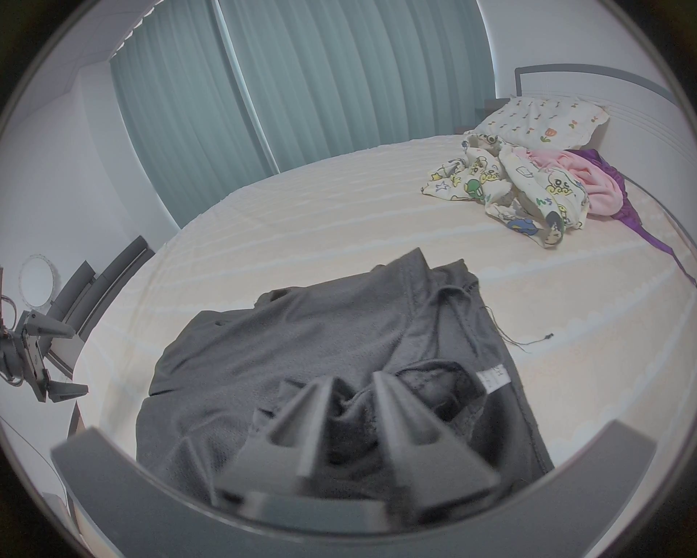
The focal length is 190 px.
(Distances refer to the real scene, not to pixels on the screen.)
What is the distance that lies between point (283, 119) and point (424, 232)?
5.021 feet

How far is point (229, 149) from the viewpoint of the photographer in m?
1.218

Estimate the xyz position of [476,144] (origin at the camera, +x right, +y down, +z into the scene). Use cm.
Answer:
(22.8, -23.9, 24.8)

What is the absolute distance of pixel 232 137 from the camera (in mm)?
1149

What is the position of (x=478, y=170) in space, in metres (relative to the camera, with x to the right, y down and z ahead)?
(0.211, -0.176, 0.241)

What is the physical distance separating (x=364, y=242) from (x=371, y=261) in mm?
40

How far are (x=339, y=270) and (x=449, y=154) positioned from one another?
603mm

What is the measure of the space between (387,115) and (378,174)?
41.98 inches

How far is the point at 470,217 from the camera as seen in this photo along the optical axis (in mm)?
224

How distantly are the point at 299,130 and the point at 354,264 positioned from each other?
1.491 metres

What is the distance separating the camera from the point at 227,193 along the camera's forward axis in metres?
1.503

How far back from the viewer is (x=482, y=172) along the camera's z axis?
0.710ft

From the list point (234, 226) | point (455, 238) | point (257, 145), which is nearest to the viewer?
point (455, 238)

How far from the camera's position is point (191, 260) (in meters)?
0.391

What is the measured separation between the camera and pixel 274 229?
35.8 cm

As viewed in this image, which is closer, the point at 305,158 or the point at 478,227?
the point at 478,227

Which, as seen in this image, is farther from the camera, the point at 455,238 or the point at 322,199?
the point at 322,199

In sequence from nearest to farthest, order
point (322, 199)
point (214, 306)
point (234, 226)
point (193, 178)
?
point (214, 306), point (322, 199), point (234, 226), point (193, 178)

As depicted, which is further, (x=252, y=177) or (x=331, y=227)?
(x=252, y=177)

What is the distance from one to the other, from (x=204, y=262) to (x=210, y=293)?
0.508ft

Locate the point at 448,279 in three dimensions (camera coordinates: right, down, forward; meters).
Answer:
(0.078, 0.000, 0.135)

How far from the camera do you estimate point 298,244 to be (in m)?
0.281

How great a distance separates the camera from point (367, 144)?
3.982 feet
